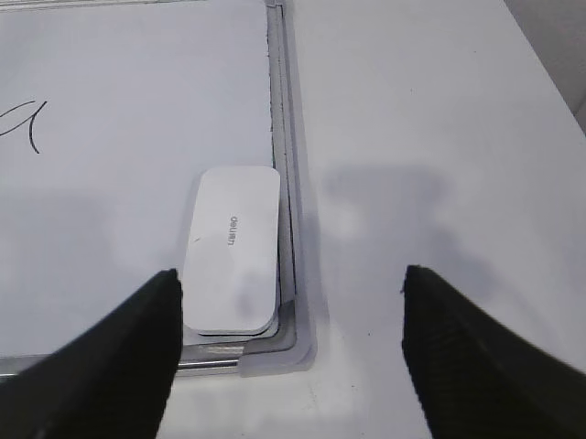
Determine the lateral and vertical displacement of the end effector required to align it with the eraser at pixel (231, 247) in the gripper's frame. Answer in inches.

1.5 in to the left and 3.2 in down

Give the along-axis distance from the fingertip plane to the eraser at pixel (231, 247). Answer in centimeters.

about 17.0 cm

